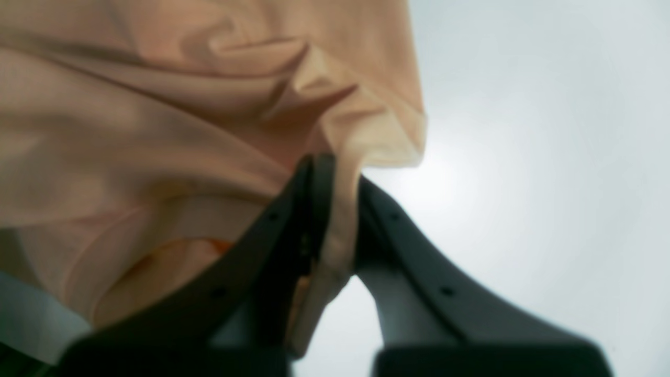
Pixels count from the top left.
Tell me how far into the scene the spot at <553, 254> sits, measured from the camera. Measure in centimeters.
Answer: around 23.0 centimeters
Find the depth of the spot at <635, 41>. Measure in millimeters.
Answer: around 192 millimeters
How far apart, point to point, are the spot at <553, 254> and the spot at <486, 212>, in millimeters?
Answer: around 73 millimeters
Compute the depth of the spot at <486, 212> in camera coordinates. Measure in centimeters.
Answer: around 21.5 centimeters
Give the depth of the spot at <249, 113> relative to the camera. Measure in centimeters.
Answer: around 14.7 centimeters
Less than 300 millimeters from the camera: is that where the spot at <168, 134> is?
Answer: yes
